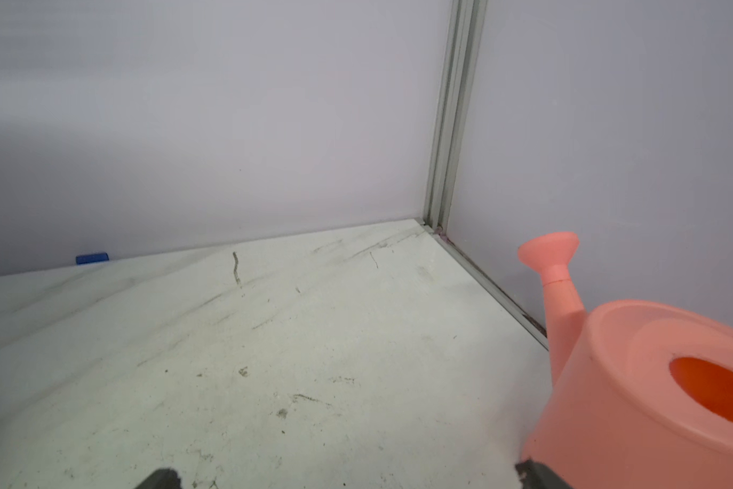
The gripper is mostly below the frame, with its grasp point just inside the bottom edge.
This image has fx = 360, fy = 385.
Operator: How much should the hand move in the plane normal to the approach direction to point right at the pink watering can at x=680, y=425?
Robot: Move 14.3 centimetres to the right and 3.3 centimetres down.
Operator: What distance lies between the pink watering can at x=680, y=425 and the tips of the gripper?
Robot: My estimate: 15.3 centimetres.
